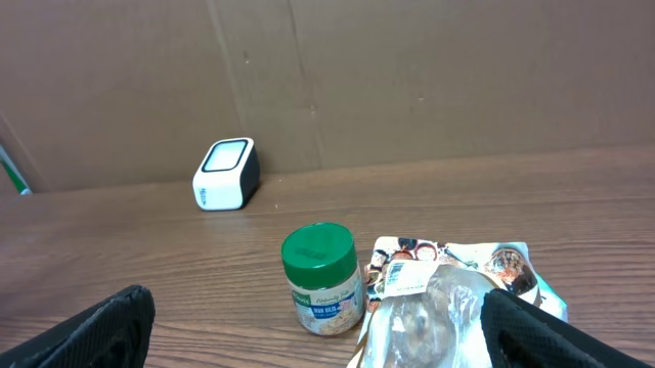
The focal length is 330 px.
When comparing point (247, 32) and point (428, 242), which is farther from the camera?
point (247, 32)

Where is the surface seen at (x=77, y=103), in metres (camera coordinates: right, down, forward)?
(-0.544, -0.174, 0.723)

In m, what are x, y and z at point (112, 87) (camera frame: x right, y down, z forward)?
(-0.441, -0.198, 0.683)

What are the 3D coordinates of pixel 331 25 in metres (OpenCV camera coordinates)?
(0.011, -0.256, 0.536)

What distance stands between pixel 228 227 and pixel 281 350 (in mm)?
256

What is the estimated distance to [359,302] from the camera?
30.1 cm

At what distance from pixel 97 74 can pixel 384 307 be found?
729 mm

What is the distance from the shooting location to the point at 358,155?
63.3 cm

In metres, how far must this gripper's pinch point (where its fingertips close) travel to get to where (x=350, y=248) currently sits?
0.186

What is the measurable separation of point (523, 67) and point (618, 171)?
19.8cm

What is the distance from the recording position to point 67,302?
41.7 cm

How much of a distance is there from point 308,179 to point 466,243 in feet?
1.041

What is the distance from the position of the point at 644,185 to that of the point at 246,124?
2.034 ft

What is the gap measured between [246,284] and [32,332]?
0.818 ft

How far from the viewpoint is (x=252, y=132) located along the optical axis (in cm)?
65.8

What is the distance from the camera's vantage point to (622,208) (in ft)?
1.275

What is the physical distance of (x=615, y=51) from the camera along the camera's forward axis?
18.68 inches

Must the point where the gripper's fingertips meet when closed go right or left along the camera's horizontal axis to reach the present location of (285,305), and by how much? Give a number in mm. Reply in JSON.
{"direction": "left", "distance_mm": 41}

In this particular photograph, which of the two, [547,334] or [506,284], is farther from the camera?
[506,284]

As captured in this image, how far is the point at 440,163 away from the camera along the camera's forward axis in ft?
1.921

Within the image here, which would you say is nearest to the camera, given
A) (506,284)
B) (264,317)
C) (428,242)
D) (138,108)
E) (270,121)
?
(506,284)

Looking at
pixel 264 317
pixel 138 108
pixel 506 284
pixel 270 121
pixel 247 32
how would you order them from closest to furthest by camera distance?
pixel 506 284
pixel 264 317
pixel 247 32
pixel 270 121
pixel 138 108

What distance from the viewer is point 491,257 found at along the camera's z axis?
0.875ft

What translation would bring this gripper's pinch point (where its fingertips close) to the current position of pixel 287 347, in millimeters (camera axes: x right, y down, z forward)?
(-34, 115, 206)

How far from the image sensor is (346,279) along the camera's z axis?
11.00 inches

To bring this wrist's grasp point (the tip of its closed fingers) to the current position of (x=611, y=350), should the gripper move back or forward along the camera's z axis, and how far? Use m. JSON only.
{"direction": "back", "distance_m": 0.033}

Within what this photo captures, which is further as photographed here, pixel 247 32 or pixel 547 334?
pixel 247 32
